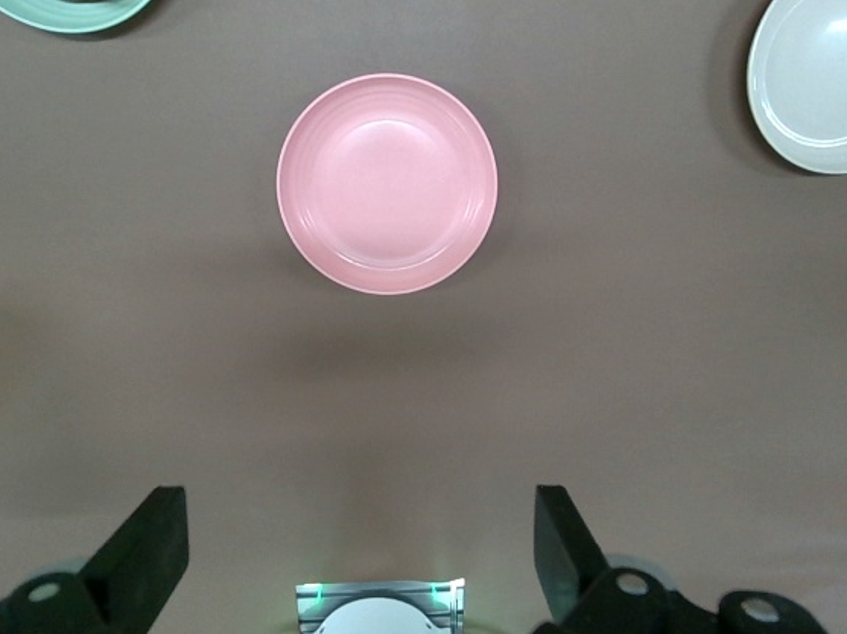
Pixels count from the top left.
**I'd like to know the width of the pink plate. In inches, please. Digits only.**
7.7

